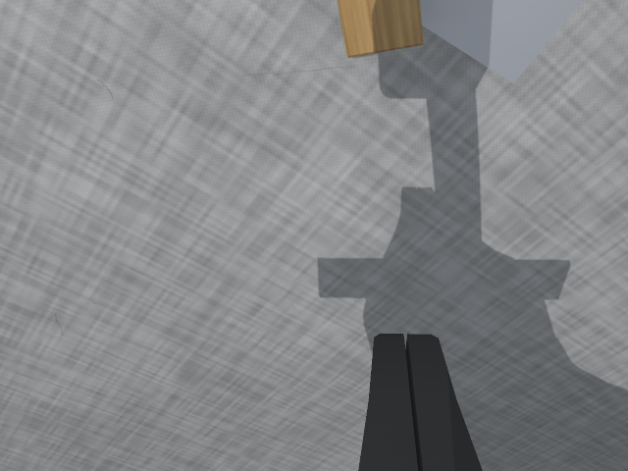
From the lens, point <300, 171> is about 22.8 centimeters away.
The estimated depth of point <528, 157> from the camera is 21.8 centimeters.
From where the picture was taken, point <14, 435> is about 36.6 centimeters away.
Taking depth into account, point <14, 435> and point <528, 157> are 36.2 centimeters apart.
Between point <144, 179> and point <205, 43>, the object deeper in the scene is point <144, 179>.
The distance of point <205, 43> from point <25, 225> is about 12.7 centimeters.
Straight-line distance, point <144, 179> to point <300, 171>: 6.7 centimeters.
